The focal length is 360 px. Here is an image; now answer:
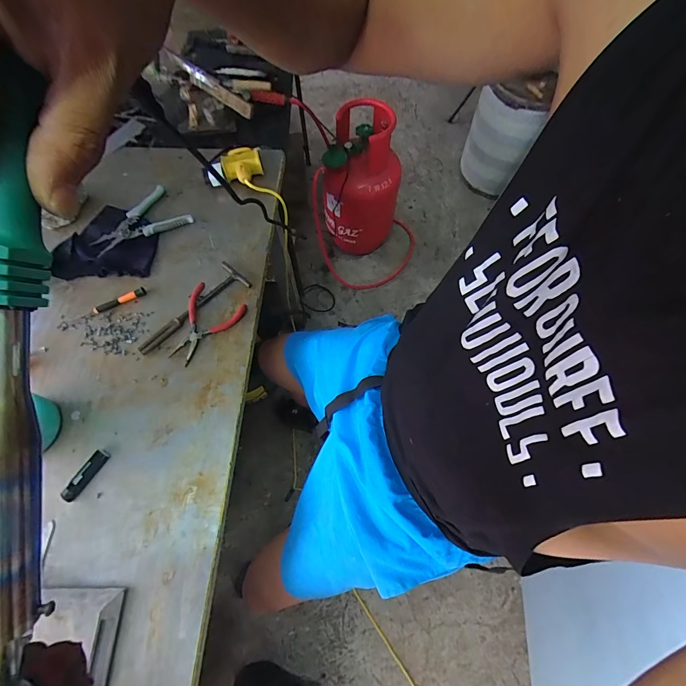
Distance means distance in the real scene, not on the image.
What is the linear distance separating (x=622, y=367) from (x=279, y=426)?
1.21 meters

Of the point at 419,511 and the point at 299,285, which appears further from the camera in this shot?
the point at 299,285

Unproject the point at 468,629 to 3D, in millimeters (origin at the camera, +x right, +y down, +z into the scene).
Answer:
(378, 861, 1084)

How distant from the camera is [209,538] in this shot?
0.53 meters

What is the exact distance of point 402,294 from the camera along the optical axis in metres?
1.59

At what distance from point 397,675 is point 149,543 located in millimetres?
953

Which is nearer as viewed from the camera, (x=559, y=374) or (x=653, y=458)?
(x=653, y=458)

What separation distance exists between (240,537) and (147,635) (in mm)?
743

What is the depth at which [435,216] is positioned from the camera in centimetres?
178.6

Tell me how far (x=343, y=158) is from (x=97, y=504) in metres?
1.21

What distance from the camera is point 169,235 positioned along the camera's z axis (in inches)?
29.18

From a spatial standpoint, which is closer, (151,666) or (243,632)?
(151,666)

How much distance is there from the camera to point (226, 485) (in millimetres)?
553

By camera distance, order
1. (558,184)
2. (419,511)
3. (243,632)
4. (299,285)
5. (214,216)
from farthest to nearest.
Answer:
(299,285) → (243,632) → (214,216) → (419,511) → (558,184)

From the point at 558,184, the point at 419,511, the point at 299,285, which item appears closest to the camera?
the point at 558,184

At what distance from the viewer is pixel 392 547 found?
454mm

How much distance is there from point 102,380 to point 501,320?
0.64 m

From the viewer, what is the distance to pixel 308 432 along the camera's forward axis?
4.339 ft

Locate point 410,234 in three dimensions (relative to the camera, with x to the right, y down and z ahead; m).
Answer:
(0.326, -0.522, 1.729)

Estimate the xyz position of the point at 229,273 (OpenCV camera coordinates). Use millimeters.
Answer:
(-218, -133, 695)

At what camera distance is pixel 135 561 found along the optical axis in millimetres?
514

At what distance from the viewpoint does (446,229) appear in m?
1.75

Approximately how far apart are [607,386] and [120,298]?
0.74m
